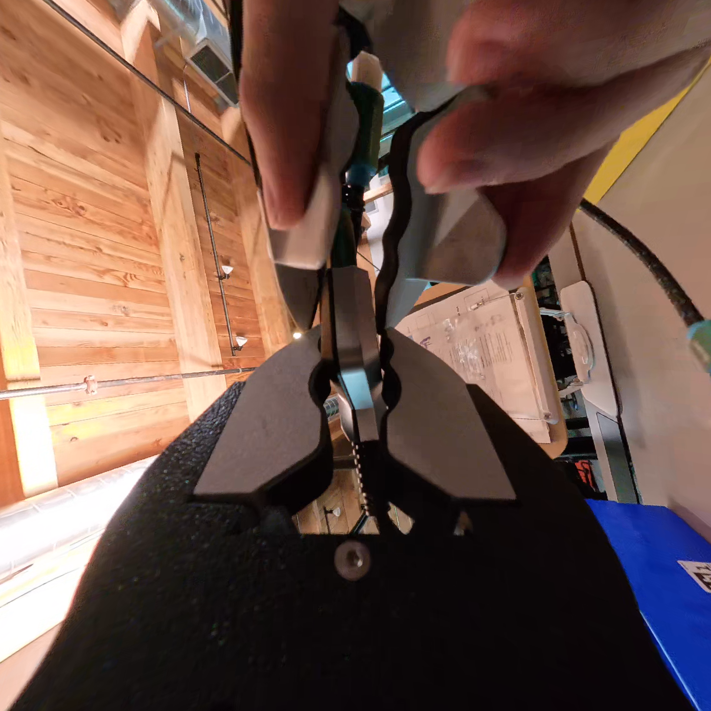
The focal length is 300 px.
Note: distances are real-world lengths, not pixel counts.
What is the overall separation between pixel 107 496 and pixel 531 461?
1.950 m

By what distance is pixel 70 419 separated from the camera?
6.538 feet

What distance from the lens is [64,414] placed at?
77.52 inches

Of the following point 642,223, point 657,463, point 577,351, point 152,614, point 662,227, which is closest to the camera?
point 152,614

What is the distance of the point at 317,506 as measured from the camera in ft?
14.226

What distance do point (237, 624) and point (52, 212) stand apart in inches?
125.90

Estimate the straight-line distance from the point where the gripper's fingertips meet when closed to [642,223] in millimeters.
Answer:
364

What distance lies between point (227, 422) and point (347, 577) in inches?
1.91

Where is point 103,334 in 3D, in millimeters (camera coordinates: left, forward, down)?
(1920, 2273, -162)

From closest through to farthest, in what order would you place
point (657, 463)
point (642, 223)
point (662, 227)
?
point (662, 227) → point (642, 223) → point (657, 463)

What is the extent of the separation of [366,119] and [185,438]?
0.384 feet

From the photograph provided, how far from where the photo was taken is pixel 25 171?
2.055m

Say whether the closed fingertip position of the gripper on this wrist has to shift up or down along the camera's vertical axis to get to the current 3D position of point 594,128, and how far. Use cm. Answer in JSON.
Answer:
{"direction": "up", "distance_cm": 4.1}

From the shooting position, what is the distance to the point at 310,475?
0.229 ft

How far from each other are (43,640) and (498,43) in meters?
2.288

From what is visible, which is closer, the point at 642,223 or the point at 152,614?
the point at 152,614

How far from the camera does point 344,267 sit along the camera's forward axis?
0.108 metres

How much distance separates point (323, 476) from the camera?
0.240ft

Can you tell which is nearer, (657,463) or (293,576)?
(293,576)

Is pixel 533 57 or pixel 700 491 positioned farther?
pixel 700 491

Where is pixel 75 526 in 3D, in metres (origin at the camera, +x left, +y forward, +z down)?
(1.230, 1.309, 0.748)

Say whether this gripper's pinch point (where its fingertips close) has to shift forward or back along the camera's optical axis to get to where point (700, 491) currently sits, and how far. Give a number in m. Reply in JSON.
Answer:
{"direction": "forward", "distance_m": 0.170}

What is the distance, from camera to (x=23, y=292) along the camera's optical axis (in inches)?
64.19

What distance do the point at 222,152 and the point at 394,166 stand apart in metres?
5.090

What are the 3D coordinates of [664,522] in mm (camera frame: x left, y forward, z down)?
(-368, 355, 199)

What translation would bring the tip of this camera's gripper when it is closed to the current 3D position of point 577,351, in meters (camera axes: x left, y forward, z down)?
(-0.415, 0.413, 0.004)

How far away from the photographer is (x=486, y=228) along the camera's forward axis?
0.320ft
